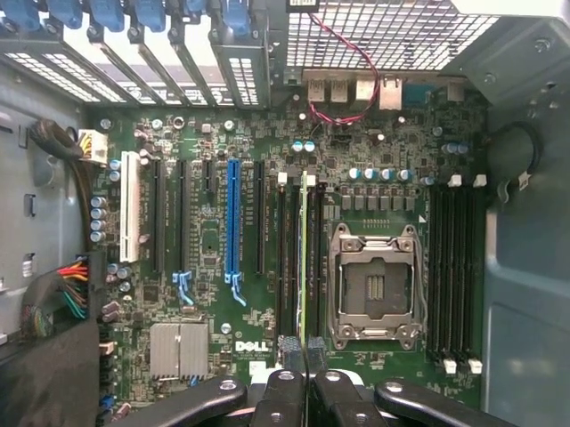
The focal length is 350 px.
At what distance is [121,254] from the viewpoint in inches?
10.77

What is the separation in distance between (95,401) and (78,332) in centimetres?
6.3

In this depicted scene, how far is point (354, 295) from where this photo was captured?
0.948 feet

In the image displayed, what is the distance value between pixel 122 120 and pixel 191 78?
94mm

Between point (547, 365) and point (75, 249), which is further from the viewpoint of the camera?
point (75, 249)

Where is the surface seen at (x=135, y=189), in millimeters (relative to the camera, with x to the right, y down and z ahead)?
(-119, -23, 281)

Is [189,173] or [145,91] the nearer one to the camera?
[145,91]

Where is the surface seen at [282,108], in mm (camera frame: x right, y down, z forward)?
(-1, -91, 290)

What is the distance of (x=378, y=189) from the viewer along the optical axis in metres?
0.291

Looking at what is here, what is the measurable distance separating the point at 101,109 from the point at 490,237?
340 mm

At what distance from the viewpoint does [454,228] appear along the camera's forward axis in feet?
0.958

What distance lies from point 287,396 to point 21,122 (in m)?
0.237

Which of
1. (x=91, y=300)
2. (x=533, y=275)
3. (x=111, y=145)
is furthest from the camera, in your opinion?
(x=111, y=145)

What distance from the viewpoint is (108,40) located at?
7.08 inches

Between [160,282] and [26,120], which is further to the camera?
[160,282]

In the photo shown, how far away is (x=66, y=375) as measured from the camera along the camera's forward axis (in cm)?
22.4

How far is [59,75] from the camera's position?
0.219 meters

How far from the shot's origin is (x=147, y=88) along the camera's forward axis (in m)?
0.247

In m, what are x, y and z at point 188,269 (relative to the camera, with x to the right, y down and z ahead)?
(-0.078, 0.042, 0.286)

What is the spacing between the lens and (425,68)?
0.253 metres

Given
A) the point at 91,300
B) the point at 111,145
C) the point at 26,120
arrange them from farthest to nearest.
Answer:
1. the point at 111,145
2. the point at 91,300
3. the point at 26,120

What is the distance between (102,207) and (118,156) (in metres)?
0.044

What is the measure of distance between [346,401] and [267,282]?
0.687 feet
